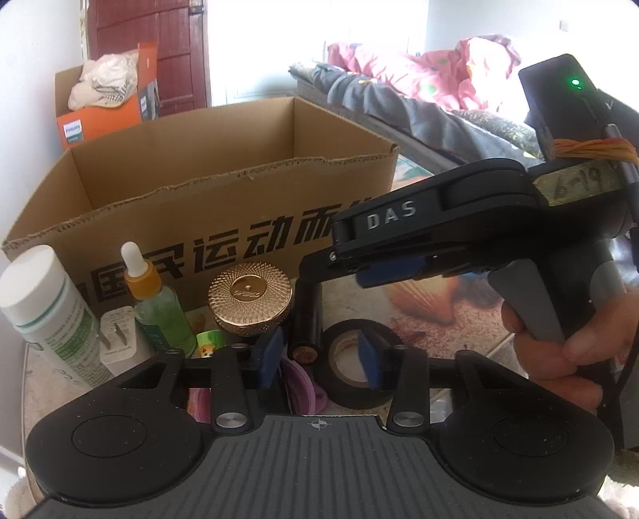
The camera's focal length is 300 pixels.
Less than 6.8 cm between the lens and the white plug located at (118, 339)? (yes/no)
No
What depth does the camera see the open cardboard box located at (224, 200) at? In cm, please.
Roughly 17.7 cm from the viewpoint.
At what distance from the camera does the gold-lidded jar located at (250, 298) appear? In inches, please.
Depth: 7.2 in.
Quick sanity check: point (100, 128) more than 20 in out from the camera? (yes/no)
Yes
